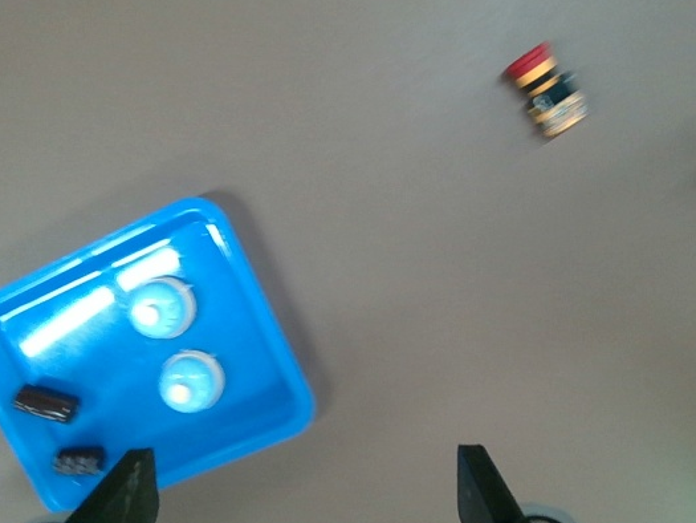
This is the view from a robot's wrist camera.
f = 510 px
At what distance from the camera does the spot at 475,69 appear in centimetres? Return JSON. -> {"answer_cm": 49.1}
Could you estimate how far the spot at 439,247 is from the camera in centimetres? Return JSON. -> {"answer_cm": 51.7}
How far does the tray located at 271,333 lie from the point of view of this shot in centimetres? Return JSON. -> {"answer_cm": 50.9}
